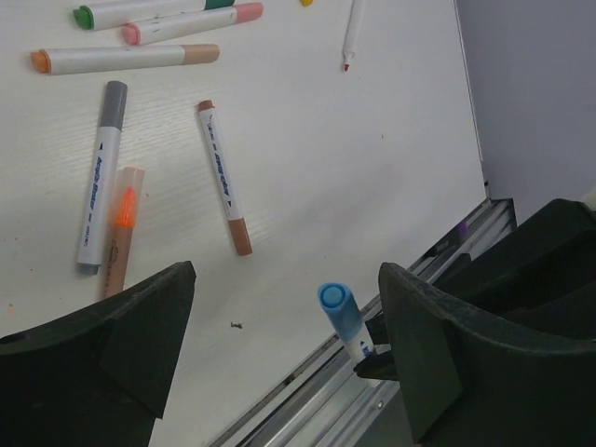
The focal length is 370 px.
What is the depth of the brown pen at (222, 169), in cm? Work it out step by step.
Actual span ≈ 12.3 cm
Endpoints: (204, 101), (245, 255)
Span in the image = √((245 - 204)² + (255 - 101)²) = 159 px
Depth = focal length × actual span / span in the image = 370 × 12.3 / 159 = 28.6 cm
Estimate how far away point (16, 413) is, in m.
0.06
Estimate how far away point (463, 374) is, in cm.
7.5
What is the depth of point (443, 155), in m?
0.54
